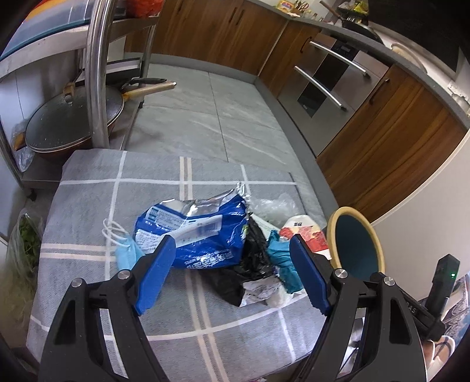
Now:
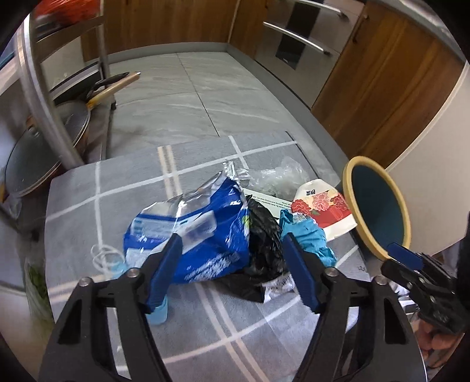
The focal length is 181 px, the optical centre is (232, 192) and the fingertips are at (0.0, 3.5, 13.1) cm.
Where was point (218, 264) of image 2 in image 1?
[215, 257]
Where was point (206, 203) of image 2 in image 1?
[215, 211]
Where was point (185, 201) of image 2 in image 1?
[197, 206]
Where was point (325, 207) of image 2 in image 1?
[307, 239]
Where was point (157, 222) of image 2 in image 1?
[170, 214]
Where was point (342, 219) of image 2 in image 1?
[319, 251]
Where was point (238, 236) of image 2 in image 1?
[237, 238]
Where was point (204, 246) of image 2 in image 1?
[206, 241]
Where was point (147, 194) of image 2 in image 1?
[162, 192]
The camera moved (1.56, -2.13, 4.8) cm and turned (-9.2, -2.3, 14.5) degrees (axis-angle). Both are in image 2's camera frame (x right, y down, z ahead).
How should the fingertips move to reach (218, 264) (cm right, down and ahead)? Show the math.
Same point in image 1: (215, 257)
Lens distortion: small
With the camera's turn undone = (215, 257) rotated by (9.2, 2.3, -14.5) degrees = (235, 227)
Parallax in y = 227 - 264 = -37 px
Pixels from centre = 227 - 192 = 35 px
Depth = (focal length * move down - pixels from centre * move ahead) / parallax = (181 * (-2.13) - 35 * 4.8) / (-37) = (-385.53 - 168) / (-37) = -553.53 / (-37) = 15.0 cm
Right of the camera ~ -1.2 cm
Down from the camera ~ 6.2 cm
From the fingertips = (right, down, depth) - fingertips = (-1.2, 6.2, 15.0) - (0.0, 3.5, 13.1) = (-1.2, 2.7, 1.9) cm
Is that point where the fingertips would close? no
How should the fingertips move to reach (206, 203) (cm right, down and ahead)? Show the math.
Same point in image 1: (215, 211)
Lens distortion: small
With the camera's turn undone = (215, 211) rotated by (9.2, 2.3, -14.5) degrees = (224, 185)
Parallax in x = 224 - 206 = 18 px
Pixels from centre = 224 - 232 = -8 px
Depth = (focal length * move right - pixels from centre * move ahead) / parallax = (181 * 1.56 - (-8) * 4.8) / 18 = (282.36 - (-38.4)) / 18 = 320.76 / 18 = 17.8 cm
Right of the camera = (x - centre x) * depth / focal length = (206 - 232) * 17.8 / 181 = -2.6 cm
Down from the camera = (y - centre y) * depth / focal length = (203 - 192) * 17.8 / 181 = 1.1 cm
From the fingertips = (right, down, depth) - fingertips = (-2.6, 1.1, 17.8) - (0.0, 3.5, 13.1) = (-2.6, -2.4, 4.7) cm
Is that point where the fingertips would close? no
